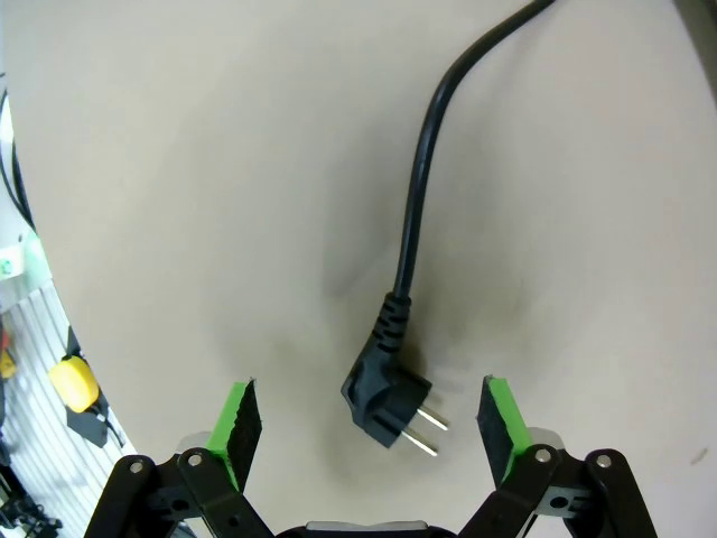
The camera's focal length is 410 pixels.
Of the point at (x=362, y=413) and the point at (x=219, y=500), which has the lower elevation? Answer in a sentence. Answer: The one that's lower is the point at (x=362, y=413).
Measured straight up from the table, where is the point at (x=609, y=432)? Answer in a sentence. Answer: The point at (x=609, y=432) is 0.0cm above the table.
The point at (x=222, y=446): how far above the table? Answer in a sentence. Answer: Relative to the table, the height of the point at (x=222, y=446) is 9.5cm.
